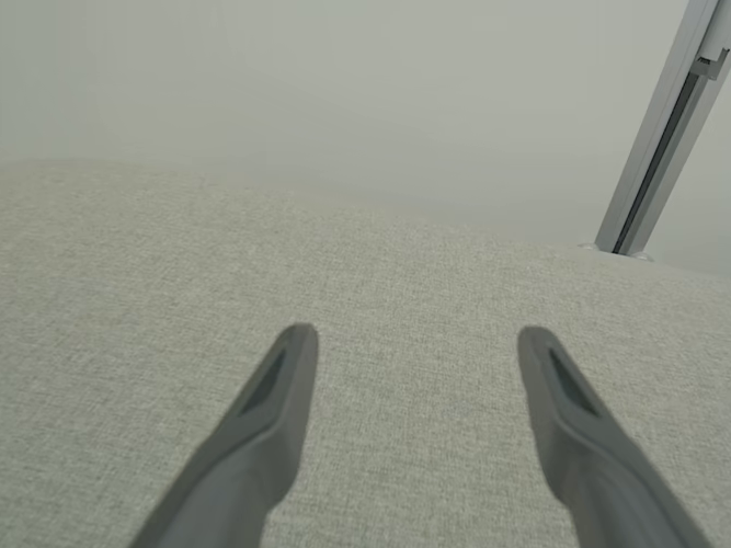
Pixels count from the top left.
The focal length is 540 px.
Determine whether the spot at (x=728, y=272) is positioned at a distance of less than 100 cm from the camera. Yes.
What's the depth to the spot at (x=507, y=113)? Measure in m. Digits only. 0.639
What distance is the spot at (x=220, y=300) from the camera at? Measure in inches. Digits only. 11.3
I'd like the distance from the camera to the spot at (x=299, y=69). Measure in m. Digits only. 0.660
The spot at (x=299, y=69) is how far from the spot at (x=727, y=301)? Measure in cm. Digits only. 52.4
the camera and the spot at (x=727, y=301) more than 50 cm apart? No.
